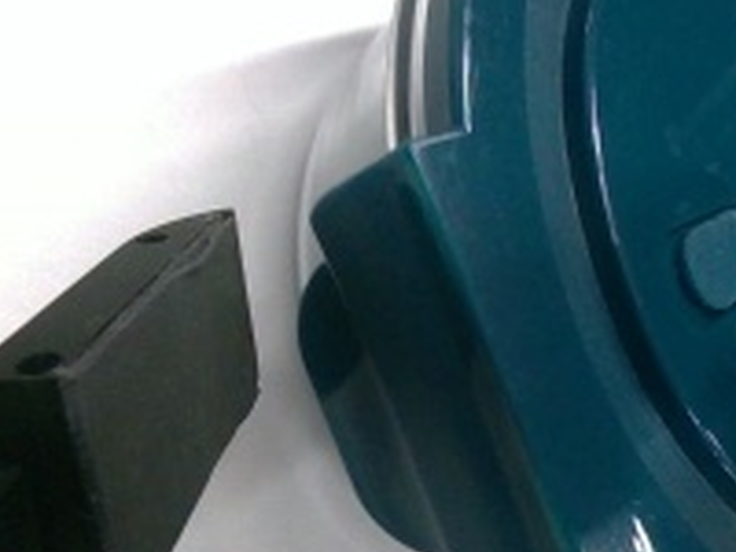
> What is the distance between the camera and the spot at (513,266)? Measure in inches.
~3.1 inches
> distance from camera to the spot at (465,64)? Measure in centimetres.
~8.1 centimetres
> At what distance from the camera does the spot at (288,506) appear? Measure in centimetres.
~13.5 centimetres
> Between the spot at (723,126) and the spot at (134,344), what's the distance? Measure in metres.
~0.091 metres
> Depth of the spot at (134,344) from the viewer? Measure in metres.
~0.081 metres
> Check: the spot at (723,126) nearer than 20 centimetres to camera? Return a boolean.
true
